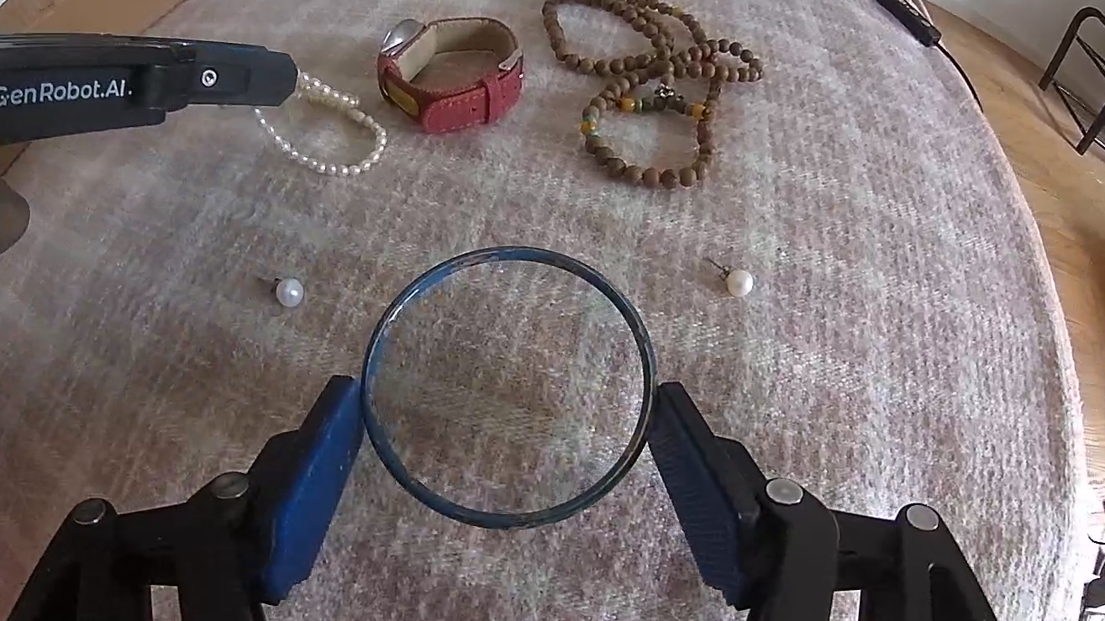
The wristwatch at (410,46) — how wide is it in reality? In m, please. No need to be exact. Somewhere near 0.06 metres.
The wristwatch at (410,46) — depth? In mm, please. 201 millimetres, roughly.
